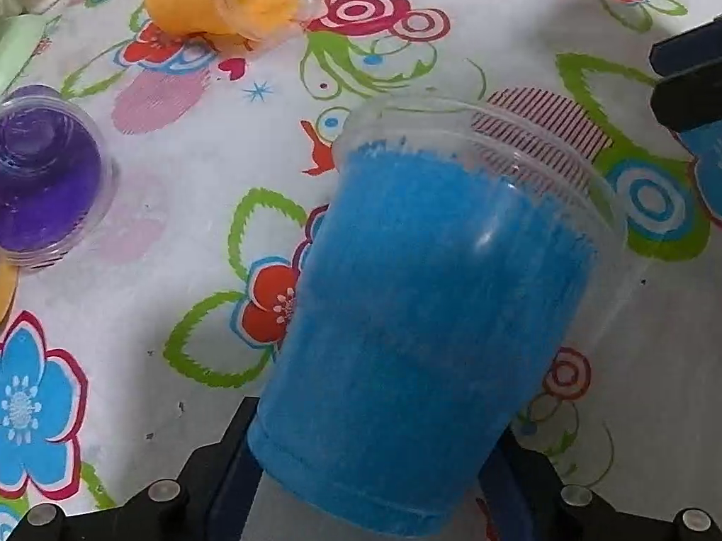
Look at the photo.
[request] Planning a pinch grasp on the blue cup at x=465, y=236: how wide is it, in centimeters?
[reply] Probably around 5.4 cm.
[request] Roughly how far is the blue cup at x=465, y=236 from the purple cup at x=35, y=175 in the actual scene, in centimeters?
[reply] I'd say 24.3 cm.
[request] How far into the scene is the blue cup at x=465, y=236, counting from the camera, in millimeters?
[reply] Depth: 73 mm.
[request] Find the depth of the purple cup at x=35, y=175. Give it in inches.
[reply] About 7.5 in.
